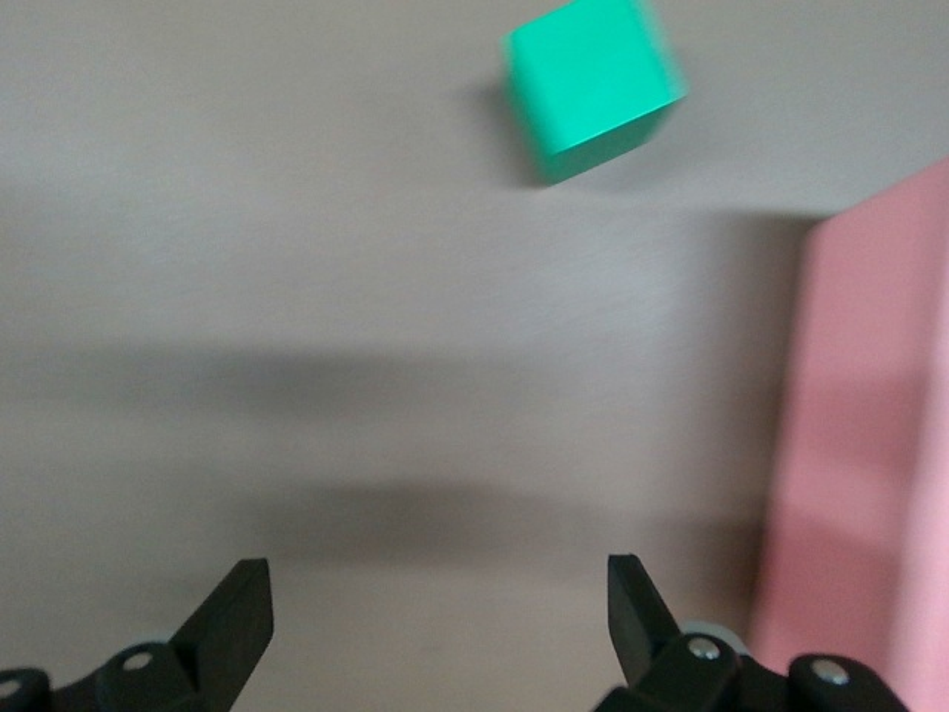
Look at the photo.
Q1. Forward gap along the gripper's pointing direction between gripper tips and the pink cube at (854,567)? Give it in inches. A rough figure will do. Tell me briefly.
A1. Around 1 in forward.

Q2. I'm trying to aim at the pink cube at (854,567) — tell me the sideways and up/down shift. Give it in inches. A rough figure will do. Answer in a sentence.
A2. Move the gripper 5 in right and 1 in down.

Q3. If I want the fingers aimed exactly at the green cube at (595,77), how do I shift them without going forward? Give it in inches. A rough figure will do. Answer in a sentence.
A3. The move is 2 in right and 6 in up.

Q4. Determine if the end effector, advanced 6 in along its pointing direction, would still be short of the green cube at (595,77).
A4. no

